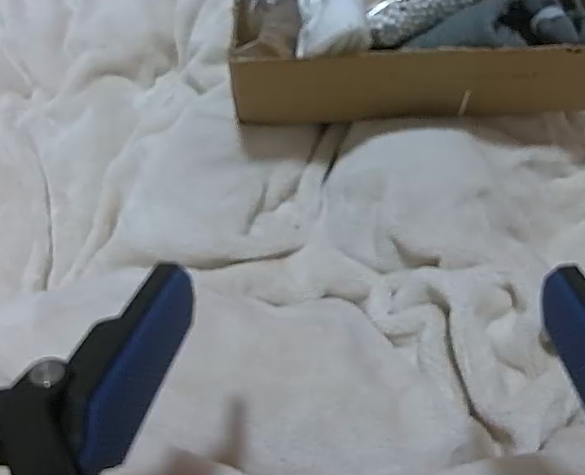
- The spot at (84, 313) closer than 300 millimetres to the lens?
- yes
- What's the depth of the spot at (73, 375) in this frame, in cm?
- 7.8 centimetres
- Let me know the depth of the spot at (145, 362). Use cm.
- 9.2 centimetres
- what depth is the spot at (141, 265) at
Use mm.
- 222 millimetres
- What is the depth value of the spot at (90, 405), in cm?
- 7.4 centimetres
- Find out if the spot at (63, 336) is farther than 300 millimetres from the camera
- no
